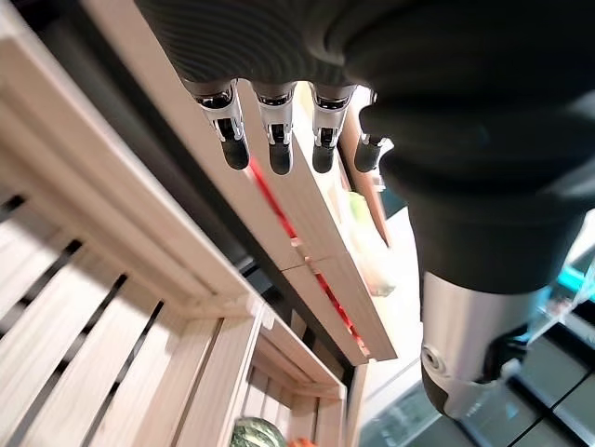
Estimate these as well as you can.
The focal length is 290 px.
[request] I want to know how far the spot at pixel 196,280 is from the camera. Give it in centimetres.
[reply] About 44.3 centimetres.
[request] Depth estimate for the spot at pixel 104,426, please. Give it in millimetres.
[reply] About 361 millimetres.
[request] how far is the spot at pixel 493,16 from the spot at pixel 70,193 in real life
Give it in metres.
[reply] About 0.425 metres.
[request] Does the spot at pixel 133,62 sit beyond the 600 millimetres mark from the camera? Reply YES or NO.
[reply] NO.
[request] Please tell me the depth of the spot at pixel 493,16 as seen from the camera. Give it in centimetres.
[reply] About 3.7 centimetres.
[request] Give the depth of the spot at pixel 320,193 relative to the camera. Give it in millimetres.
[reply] About 393 millimetres.
